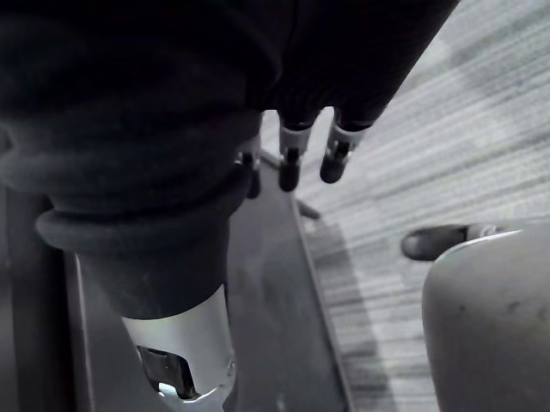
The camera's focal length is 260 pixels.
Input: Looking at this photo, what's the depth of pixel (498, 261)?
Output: 16.7 cm.
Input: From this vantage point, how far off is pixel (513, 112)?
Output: 48.9 cm.
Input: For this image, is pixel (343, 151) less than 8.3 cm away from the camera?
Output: No.
